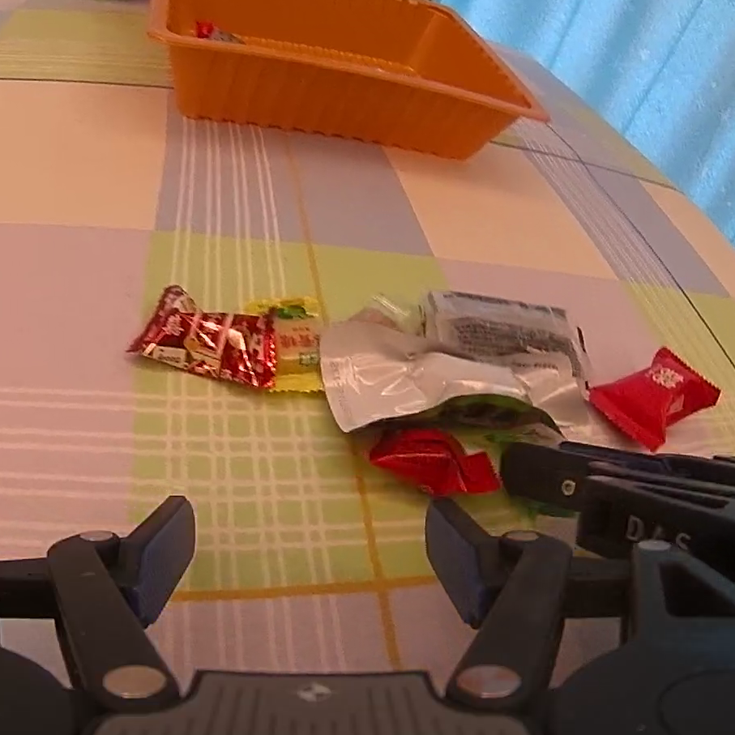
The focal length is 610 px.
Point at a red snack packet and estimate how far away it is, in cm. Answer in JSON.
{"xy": [663, 392], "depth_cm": 24.8}
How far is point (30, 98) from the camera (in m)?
0.334
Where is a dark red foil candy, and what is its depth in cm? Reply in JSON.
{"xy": [429, 458], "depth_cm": 19.8}
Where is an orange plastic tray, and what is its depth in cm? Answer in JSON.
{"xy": [366, 92], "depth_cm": 34.8}
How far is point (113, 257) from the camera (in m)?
0.254
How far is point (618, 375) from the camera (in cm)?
29.2
